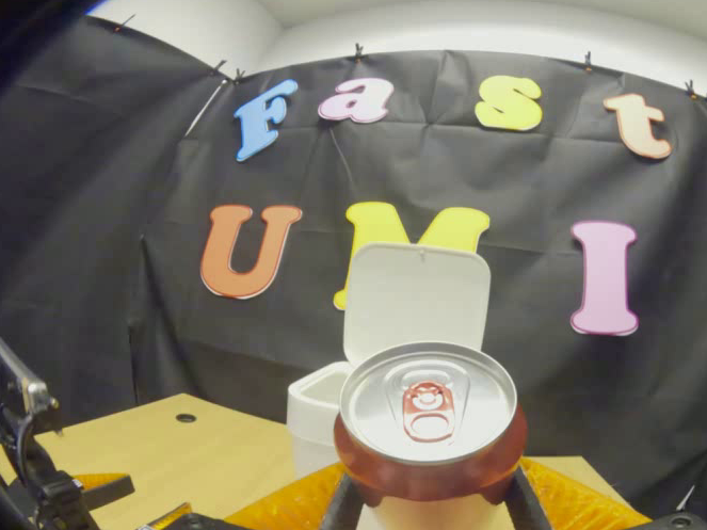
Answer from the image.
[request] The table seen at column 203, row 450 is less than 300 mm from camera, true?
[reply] nope
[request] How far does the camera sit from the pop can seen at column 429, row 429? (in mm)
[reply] 85 mm
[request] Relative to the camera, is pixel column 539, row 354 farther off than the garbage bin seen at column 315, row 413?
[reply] yep
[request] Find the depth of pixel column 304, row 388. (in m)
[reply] 0.321 m
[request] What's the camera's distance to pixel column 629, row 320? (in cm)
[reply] 55.0 cm
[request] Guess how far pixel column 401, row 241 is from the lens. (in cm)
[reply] 80.2 cm
